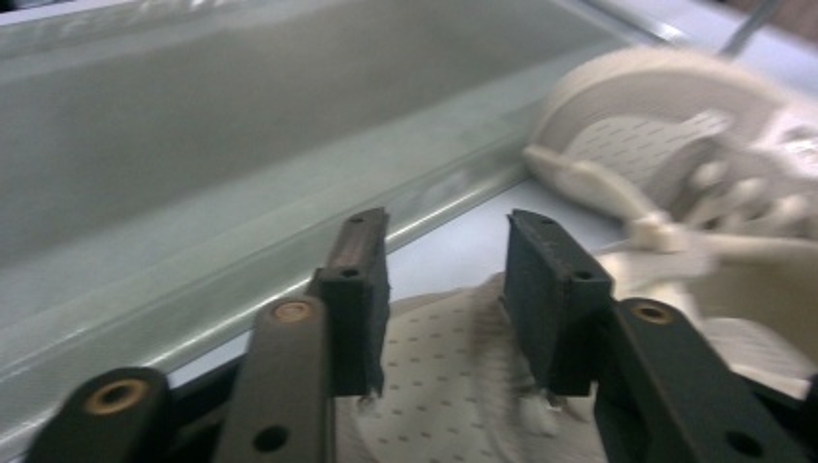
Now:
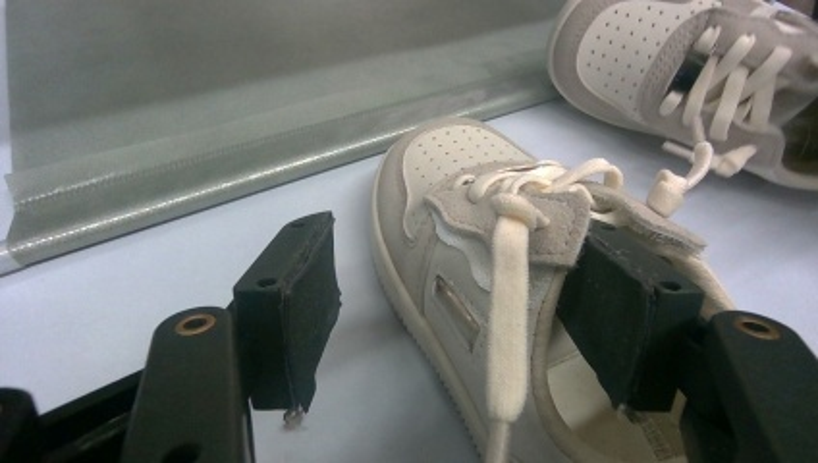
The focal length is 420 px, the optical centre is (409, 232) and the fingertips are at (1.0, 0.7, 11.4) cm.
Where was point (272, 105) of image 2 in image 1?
[225, 223]
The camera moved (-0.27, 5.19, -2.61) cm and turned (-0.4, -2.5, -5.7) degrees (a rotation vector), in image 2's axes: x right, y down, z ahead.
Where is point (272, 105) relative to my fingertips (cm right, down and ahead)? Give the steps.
In image 1: (225, 223)
Lens distortion: small
With the camera's turn undone = (225, 223) rotated by (0.4, 2.5, 5.7) degrees = (248, 203)
Shift in y = 203 − 105 = 98 px
Pixels from centre = 203 − 232 = -29 px
Depth = (focal length × move down − pixels from centre × move ahead) / shift = (420 × 5.19 − (-29) × (-2.61)) / 98 = (2179.8 − 75.69) / 98 = 2104.11 / 98 = 21.5 cm
Right of the camera = (x − centre x) × depth / focal length = (272 − 409) × 21.5 / 420 = -7.0 cm
Down from the camera = (y − centre y) × depth / focal length = (105 − 232) × 21.5 / 420 = -6.5 cm
From the fingertips = (right, down, depth) − fingertips = (-7.0, -6.5, 21.5) − (1.0, 0.7, 11.4) = (-8.0, -7.2, 10.1) cm
Between the fingers? no
